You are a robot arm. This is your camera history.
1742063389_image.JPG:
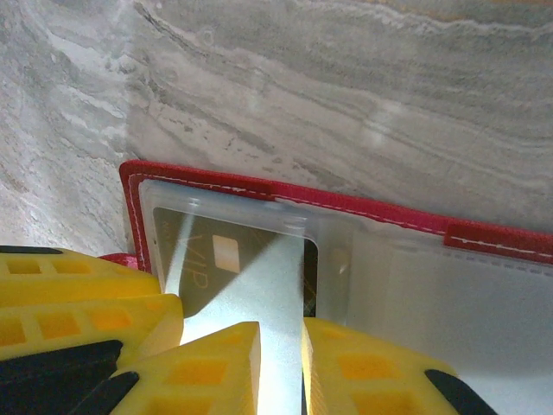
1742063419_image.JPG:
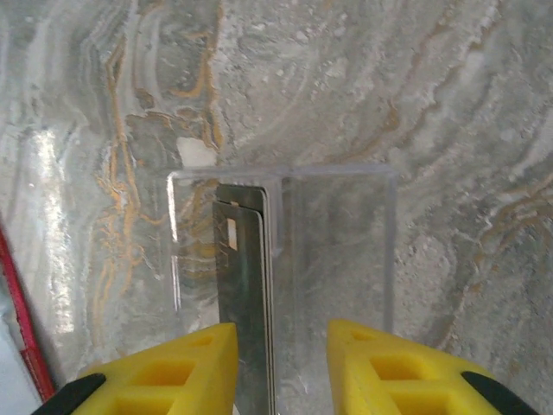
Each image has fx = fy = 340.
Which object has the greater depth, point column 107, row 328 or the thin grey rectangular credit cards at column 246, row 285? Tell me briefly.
Probably point column 107, row 328.
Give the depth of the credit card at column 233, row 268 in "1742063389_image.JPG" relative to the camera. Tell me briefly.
Roughly 3.9 in from the viewpoint.
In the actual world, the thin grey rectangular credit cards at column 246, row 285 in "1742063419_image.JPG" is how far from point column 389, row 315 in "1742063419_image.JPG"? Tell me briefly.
About 3.2 in, straight-line.
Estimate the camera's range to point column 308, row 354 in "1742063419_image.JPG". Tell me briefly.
Around 6.4 in.
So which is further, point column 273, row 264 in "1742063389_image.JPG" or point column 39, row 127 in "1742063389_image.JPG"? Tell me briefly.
Point column 39, row 127 in "1742063389_image.JPG" sits farther back.
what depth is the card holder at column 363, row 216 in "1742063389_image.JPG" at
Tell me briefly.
3.2 in or so.
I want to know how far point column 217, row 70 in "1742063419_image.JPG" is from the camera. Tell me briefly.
5.8 in or so.
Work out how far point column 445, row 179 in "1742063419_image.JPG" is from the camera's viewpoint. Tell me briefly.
6.2 in.
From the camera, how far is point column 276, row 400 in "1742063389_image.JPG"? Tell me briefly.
Depth: 4.4 in.
